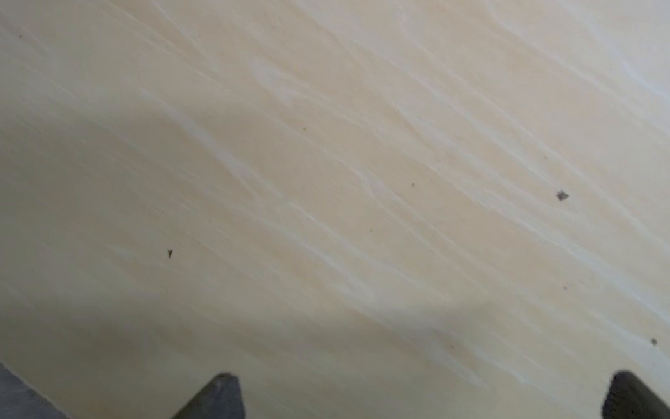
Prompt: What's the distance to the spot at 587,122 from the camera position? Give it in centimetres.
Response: 12.0

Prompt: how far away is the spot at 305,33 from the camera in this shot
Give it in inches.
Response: 5.7

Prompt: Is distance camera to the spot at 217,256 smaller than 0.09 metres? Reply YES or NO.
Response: NO

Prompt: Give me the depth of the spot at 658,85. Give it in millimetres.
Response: 111

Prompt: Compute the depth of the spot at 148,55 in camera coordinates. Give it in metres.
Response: 0.165

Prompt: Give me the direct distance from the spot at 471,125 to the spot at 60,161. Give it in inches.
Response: 6.1

